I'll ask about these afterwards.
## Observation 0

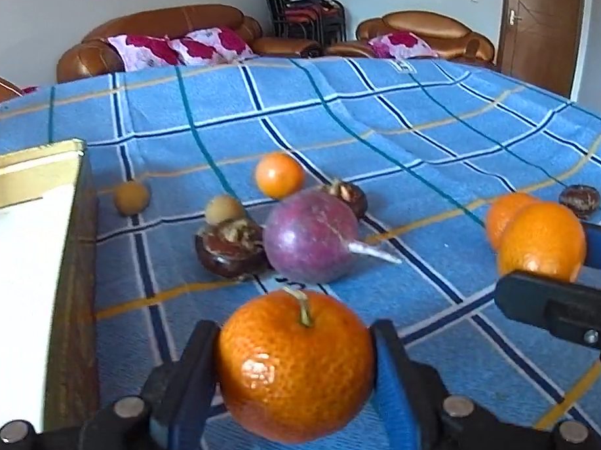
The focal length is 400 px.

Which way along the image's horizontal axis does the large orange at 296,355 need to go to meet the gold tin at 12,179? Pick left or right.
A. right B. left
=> B
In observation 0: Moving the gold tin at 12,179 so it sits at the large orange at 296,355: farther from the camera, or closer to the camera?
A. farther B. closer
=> B
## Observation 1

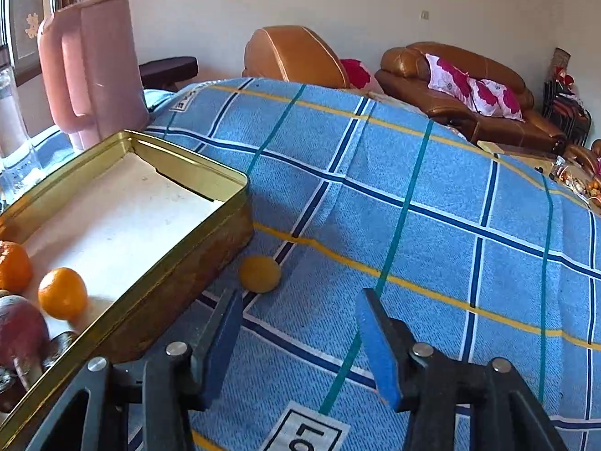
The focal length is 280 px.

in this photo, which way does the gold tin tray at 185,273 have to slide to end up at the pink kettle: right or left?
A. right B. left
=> B
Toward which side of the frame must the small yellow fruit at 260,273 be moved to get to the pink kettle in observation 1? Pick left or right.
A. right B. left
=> B
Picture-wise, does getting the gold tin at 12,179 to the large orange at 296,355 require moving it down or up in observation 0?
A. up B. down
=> B
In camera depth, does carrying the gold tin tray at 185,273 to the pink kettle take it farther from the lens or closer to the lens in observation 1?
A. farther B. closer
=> A
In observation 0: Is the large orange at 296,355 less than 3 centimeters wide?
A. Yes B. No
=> B
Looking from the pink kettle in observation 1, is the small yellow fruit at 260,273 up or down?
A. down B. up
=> A
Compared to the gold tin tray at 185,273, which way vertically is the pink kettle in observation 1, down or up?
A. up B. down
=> A
